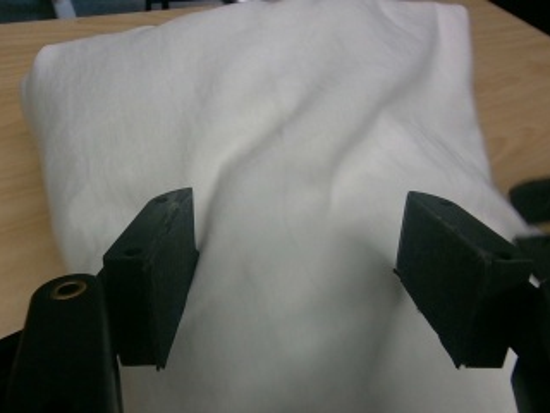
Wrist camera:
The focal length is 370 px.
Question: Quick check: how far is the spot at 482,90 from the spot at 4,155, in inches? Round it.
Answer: 15 inches

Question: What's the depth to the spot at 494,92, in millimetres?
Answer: 338 millimetres

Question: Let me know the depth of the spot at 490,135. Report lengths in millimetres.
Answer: 294 millimetres

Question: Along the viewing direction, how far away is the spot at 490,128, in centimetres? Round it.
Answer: 30 centimetres

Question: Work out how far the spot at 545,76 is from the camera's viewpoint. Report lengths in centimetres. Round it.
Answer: 37 centimetres

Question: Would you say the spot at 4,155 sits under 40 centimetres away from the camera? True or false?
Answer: true

